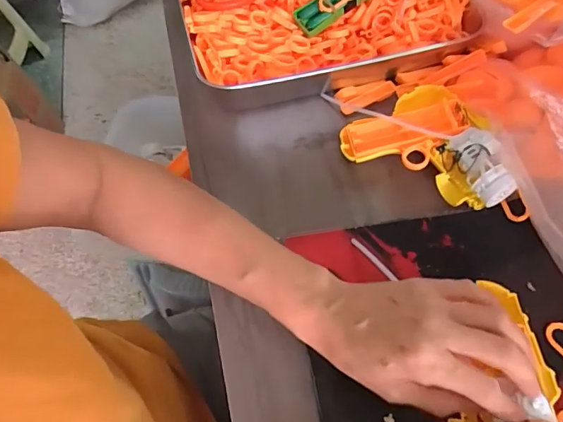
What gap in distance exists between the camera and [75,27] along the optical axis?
1.733 m

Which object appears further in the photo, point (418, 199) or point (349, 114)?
point (349, 114)

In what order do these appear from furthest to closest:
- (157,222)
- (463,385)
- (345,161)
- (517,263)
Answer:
(345,161)
(517,263)
(157,222)
(463,385)

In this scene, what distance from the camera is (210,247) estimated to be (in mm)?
313

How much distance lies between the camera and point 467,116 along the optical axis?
1.351 feet

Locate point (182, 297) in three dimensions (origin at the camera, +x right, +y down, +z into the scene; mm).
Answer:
(-156, 135, 696)

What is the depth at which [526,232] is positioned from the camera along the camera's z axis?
38.1 centimetres

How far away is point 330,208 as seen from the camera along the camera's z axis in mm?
425

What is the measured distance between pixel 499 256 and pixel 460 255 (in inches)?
1.27

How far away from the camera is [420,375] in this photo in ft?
0.867

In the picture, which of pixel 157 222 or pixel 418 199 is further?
pixel 418 199

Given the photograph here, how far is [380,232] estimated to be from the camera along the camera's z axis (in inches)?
15.25

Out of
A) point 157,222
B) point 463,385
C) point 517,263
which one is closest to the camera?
point 463,385

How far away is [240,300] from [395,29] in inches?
13.18

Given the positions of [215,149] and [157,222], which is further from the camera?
[215,149]

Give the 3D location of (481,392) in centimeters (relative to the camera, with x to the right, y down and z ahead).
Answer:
(11.8, 10.7, 26.3)

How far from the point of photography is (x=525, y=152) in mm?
398

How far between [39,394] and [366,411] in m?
0.219

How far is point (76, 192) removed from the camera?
0.948 feet

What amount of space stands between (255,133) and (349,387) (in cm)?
25.8

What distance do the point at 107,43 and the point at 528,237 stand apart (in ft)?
5.697

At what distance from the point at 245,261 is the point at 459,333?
14.5 cm

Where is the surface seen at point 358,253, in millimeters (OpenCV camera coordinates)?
(67, 36, 383)
